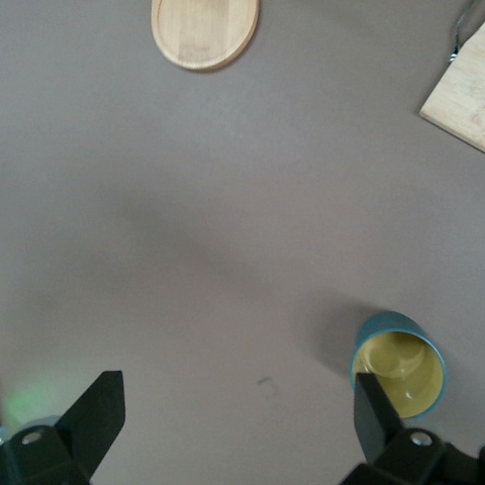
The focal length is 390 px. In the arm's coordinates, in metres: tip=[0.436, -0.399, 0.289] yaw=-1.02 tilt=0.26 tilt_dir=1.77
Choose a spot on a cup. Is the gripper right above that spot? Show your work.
Cup: at (394, 349)
Where the gripper would land: (318, 300)
Error right in the image ≈ 0.083 m
Error up in the image ≈ -0.052 m
Image right, in the arm's axes = (cos(yaw), sin(yaw)) = (cos(-1.02), sin(-1.02)) = (0.523, -0.852)
Image up, in the arm's axes = (-sin(yaw), cos(yaw)) = (0.852, 0.523)
Move = error right · image right + error up · image up = 0.083 · (0.523, -0.852) + (-0.052) · (0.852, 0.523) = (-0.001, -0.098) m
Goal = tip + move = (0.436, -0.399) + (-0.001, -0.098) = (0.435, -0.497) m
Distance to move = √((-0.001)² + (-0.098)²) = 0.098 m
Lined up (within 0.02 m)? 0.098 ≥ 0.02, so no
